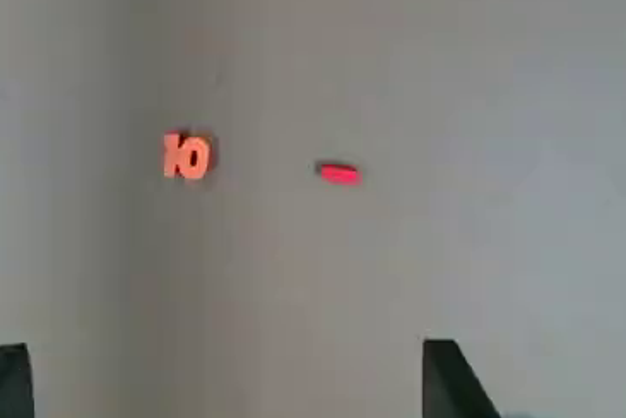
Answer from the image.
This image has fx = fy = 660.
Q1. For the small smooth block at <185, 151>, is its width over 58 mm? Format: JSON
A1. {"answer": false}

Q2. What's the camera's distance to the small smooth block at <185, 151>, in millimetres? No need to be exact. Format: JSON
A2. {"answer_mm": 578}

